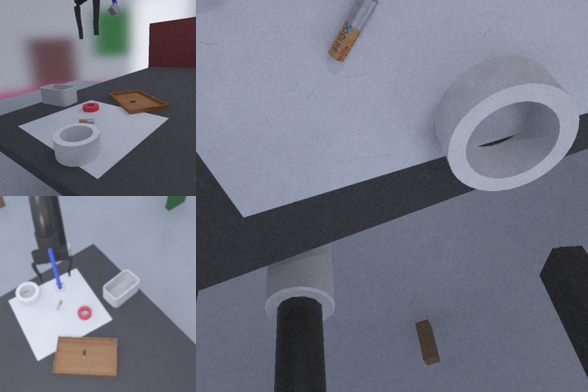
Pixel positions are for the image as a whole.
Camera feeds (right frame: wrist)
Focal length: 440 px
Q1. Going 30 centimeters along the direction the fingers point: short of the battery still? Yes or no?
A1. no

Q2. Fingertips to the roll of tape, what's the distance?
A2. approx. 33.3 centimeters

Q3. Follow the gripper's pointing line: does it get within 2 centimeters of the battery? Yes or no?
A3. no

